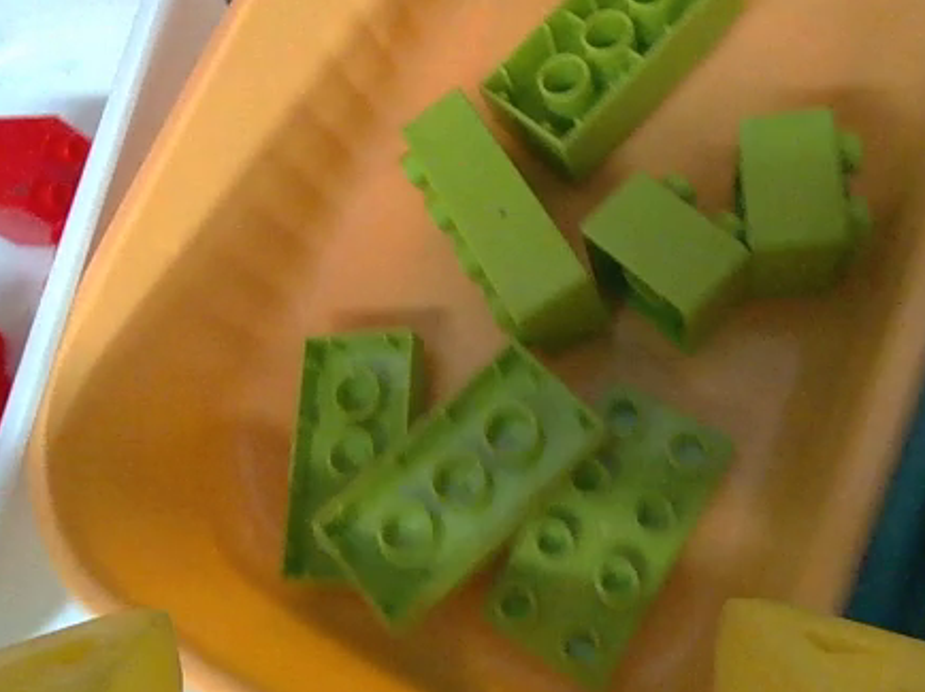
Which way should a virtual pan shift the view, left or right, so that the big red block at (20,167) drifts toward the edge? Right.
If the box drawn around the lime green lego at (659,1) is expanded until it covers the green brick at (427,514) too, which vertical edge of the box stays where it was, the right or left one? Right.
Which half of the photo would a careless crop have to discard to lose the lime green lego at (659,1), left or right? Right.
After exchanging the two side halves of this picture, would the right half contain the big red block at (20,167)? Yes.
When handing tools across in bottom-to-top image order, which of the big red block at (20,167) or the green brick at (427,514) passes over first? The green brick.
